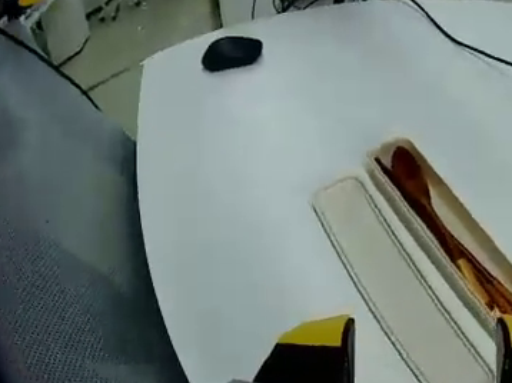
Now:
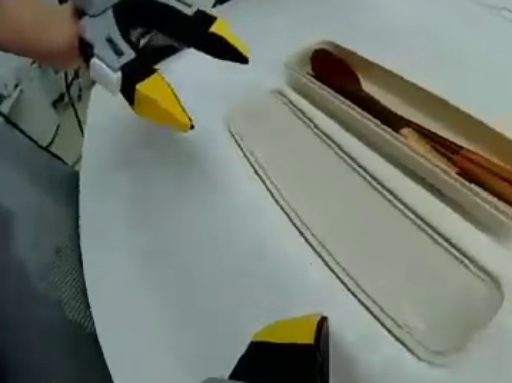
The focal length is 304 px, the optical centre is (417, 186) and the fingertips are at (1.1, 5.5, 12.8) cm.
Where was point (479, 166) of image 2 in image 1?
[501, 295]
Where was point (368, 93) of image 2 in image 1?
[437, 213]
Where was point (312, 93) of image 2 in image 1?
[390, 195]
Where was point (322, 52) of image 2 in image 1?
[403, 151]
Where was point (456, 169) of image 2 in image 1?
[486, 295]
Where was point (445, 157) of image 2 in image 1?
[481, 285]
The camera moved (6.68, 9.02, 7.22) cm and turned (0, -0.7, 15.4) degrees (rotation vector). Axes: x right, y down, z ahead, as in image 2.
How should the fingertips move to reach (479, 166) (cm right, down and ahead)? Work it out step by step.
Same point in image 1: (501, 295)
Lens distortion: too large to triangulate
Depth by eye ≈ 18.4 cm
Right of the camera = (x - centre x) * depth / focal length = (479 - 417) * 18.4 / 304 = 3.8 cm
Down from the camera = (y - centre y) * depth / focal length = (166 - 186) * 18.4 / 304 = -1.2 cm
Offset = (right, down, depth) - fingertips = (3.8, -1.2, 18.4) - (1.1, 5.5, 12.8) = (2.7, -6.7, 5.6) cm
Between the fingers? no
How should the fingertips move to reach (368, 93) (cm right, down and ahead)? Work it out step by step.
Same point in image 1: (437, 213)
Lens distortion: small
Corrected for the turn = (437, 213) rotated by (0, 0.7, -15.4) degrees = (447, 206)
Shift in y = 206 - 93 = 113 px
Pixels from centre = 206 - 186 = 20 px
Depth = (focal length * move down - pixels from centre * move ahead) / shift = (304 * 9.02 - 20 * 7.22) / 113 = (2742.08 - 144.4) / 113 = 2597.68 / 113 = 23.0 cm
Right of the camera ≈ -3.9 cm
Down from the camera ≈ -7.3 cm
Offset = (right, down, depth) - fingertips = (-3.9, -7.3, 23.0) - (1.1, 5.5, 12.8) = (-5.0, -12.8, 10.2) cm
Between the fingers? no
